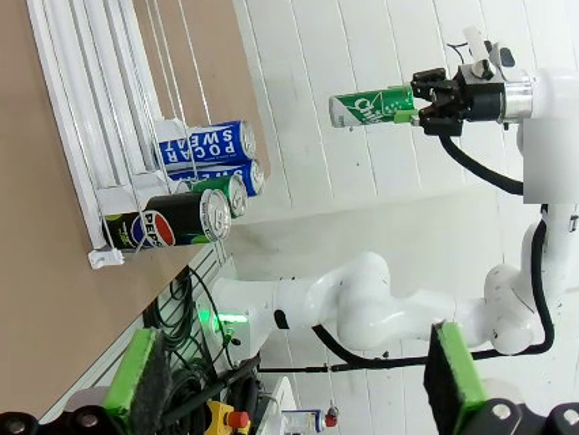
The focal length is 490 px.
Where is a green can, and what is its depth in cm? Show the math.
Location: (374, 106)
Edges: (329, 113), (413, 103)
Size in the image = sqrt((413 - 329)^2 + (113 - 103)^2) = 85 px
True size ≈ 13.0 cm
Depth = focal length * true size / size in the image = 490 * 13.0 / 85 = 74.9 cm
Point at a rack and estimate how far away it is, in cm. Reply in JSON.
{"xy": [98, 55], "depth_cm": 57.9}
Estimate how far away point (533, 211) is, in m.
1.799
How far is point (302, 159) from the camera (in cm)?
212.2
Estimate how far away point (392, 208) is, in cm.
202.3
